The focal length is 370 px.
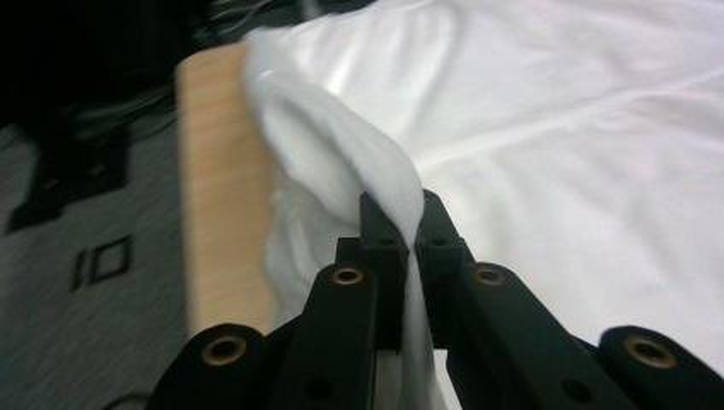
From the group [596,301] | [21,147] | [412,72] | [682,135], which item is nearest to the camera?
[596,301]

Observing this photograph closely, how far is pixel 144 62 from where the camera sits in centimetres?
125.1

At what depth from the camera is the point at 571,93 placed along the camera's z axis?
1.066 feet

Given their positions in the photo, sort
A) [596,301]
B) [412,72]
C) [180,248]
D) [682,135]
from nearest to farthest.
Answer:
1. [596,301]
2. [682,135]
3. [412,72]
4. [180,248]

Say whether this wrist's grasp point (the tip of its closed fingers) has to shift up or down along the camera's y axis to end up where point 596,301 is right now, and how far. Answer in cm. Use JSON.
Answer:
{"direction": "down", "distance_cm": 4.9}

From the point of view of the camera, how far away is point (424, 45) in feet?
1.260

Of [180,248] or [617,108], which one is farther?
[180,248]

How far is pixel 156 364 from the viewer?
0.804 meters

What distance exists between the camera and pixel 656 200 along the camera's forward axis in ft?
0.824

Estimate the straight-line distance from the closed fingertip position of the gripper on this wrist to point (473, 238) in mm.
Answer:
147

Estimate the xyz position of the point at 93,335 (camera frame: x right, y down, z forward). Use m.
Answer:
(-0.628, 0.304, 0.857)

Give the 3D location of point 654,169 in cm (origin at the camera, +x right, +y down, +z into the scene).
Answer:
(21.3, -2.6, 26.8)

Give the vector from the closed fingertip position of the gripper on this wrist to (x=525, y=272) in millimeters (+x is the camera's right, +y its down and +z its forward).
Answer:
(91, 34, 114)

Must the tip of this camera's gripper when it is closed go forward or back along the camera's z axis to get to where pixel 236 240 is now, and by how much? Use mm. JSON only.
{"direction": "forward", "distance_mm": 150}

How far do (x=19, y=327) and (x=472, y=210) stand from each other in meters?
1.134

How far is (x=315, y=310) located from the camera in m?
0.065

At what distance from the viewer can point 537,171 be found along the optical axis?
0.904 ft

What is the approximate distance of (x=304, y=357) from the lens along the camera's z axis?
55 millimetres

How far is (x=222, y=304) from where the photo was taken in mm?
234

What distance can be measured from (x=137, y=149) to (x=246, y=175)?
116.0 cm

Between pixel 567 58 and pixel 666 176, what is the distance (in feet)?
0.502

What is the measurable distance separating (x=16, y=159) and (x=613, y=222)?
171.1 cm

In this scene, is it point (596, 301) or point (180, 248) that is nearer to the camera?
point (596, 301)

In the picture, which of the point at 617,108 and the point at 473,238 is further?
the point at 617,108

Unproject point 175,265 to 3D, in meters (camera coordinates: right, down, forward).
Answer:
(-0.483, 0.155, 0.952)

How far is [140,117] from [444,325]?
5.096 feet

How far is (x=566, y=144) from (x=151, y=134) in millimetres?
1353
